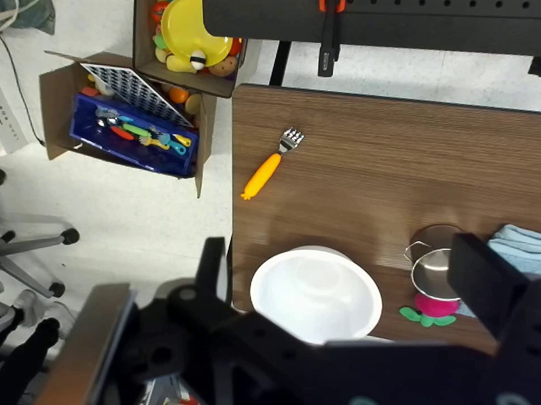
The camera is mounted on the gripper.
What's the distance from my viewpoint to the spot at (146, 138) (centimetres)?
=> The camera sees the spot at (146, 138) at a depth of 127.8 cm.
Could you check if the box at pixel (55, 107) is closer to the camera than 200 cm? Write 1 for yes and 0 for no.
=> 1
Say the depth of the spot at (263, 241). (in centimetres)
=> The camera sees the spot at (263, 241) at a depth of 73.5 cm.
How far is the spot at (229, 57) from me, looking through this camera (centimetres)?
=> From the lens, the spot at (229, 57) is about 114.1 cm away.
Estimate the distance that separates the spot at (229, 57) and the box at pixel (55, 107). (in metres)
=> The actual distance between the spot at (229, 57) and the box at pixel (55, 107) is close to 0.556 m.
